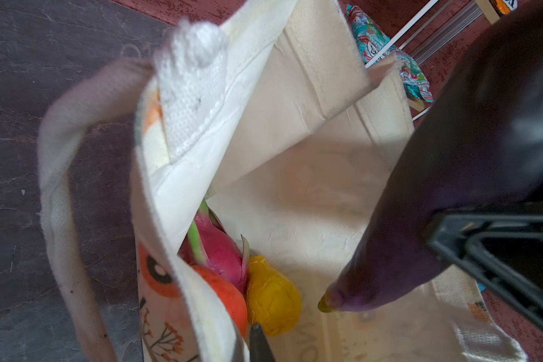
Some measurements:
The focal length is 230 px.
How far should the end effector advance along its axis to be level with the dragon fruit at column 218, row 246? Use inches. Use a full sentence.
The along-axis distance from the fingertips to the dragon fruit at column 218, row 246 works out to 5.5 in.

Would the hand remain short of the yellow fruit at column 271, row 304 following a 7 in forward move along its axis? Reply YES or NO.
NO

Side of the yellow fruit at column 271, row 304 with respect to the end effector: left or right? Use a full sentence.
The side of the gripper that the yellow fruit at column 271, row 304 is on is the right.

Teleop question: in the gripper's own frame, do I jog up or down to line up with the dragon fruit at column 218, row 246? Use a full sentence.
In the tool frame, pointing straight at the dragon fruit at column 218, row 246 requires the gripper to move down.

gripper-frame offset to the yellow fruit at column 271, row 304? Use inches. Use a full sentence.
In the tool frame, the offset from the fingertips to the yellow fruit at column 271, row 304 is 1.5 in to the right, 4.3 in down and 4.5 in forward.

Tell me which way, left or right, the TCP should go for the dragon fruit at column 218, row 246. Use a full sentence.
For alignment with the dragon fruit at column 218, row 246, the direction of travel is left.

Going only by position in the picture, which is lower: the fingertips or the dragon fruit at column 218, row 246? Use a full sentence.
In the picture, the fingertips appear lower than the dragon fruit at column 218, row 246.

